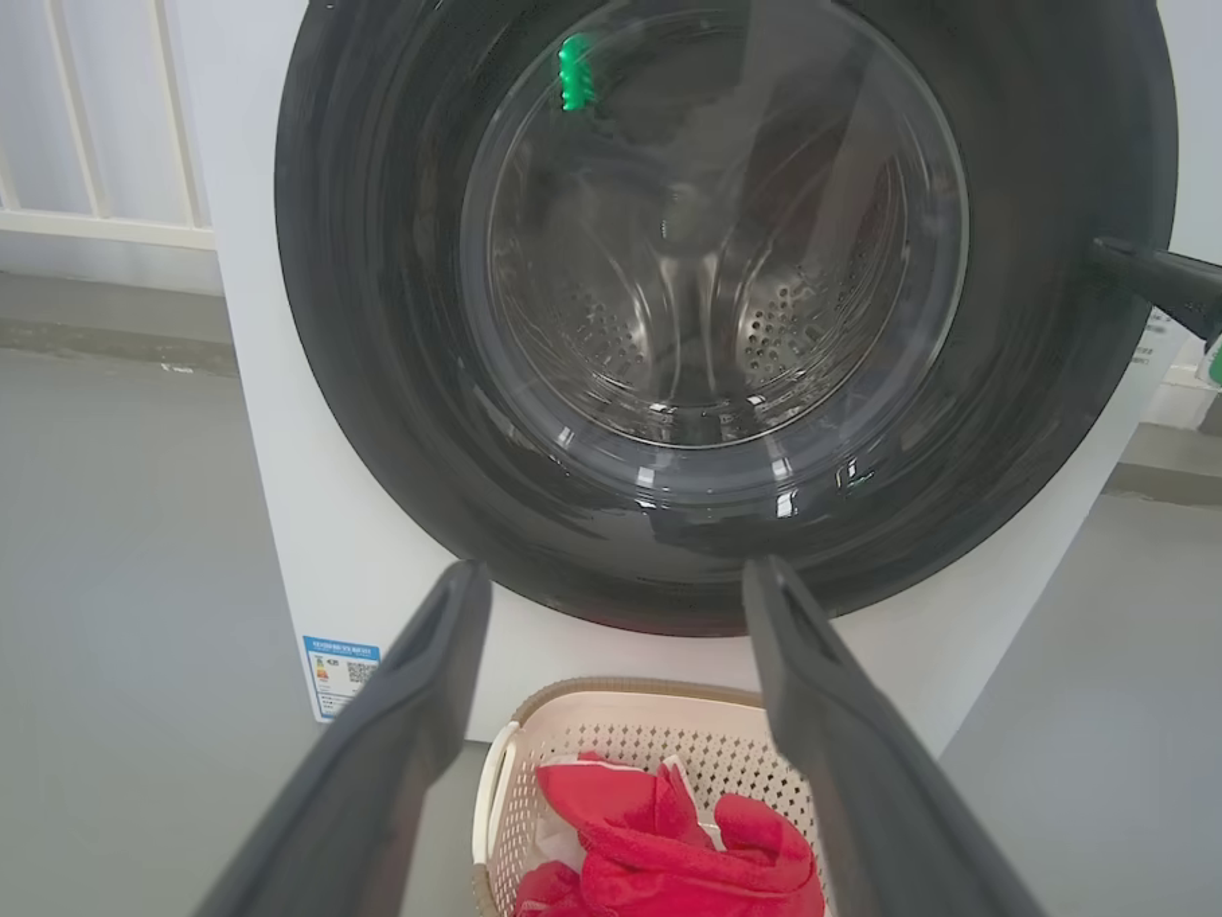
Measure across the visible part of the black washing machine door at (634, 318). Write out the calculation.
Real span ≈ 47.9 cm
Opposite edges: (295, 318), (1144, 318)
Span in pixels = 1144 - 295 = 849 px
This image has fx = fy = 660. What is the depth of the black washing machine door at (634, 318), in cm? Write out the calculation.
Depth = focal length * real span / span in pixels = 660 * 47.9 / 849 = 37.2 cm
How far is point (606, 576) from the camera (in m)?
0.472
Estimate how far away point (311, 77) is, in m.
0.319
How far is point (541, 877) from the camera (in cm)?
51.0
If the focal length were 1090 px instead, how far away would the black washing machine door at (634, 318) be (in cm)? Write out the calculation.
Depth = focal length * real span / span in pixels = 1090 * 47.9 / 849 = 61.5 cm
